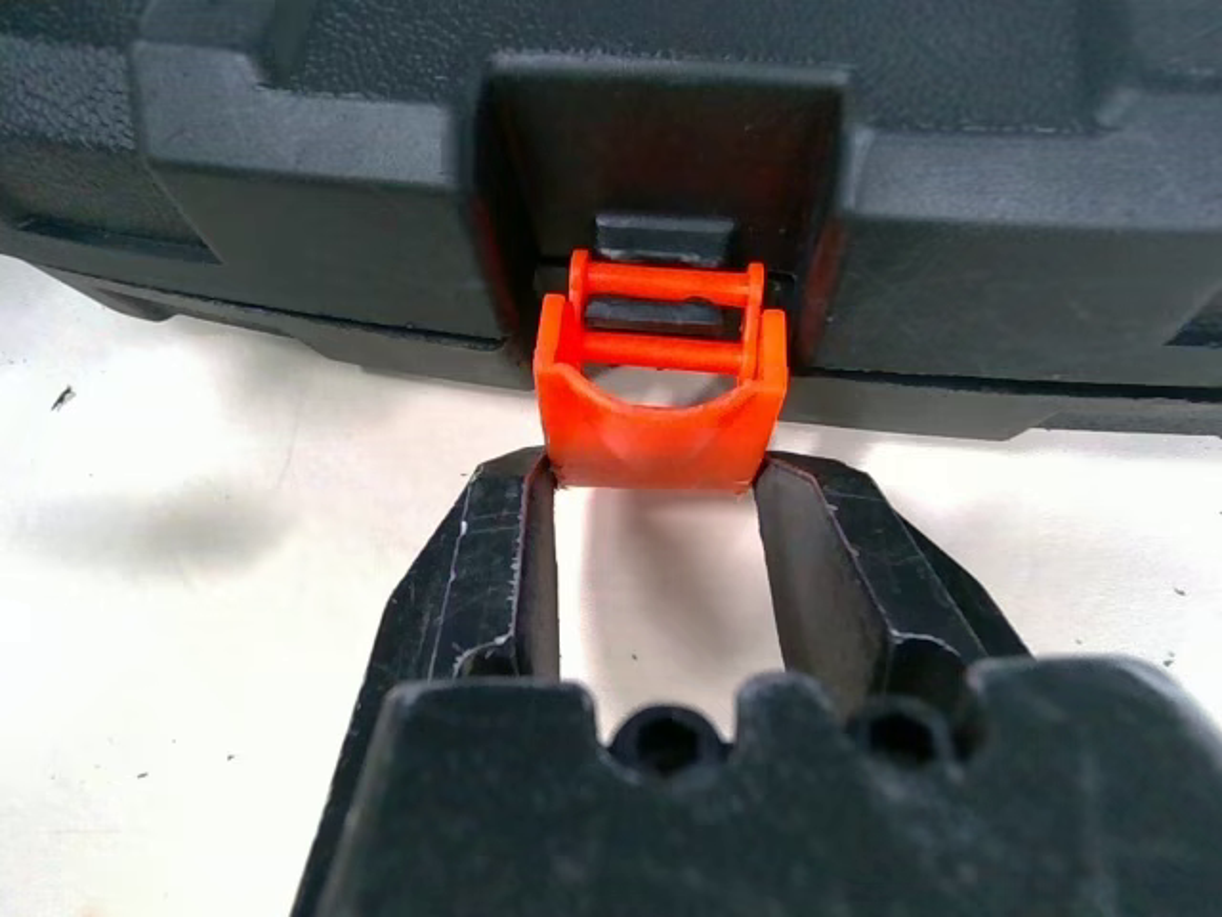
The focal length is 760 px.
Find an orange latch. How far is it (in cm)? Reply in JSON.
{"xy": [608, 440], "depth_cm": 9.8}
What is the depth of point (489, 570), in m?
0.071
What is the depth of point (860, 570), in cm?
7.4
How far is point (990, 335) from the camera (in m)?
0.080
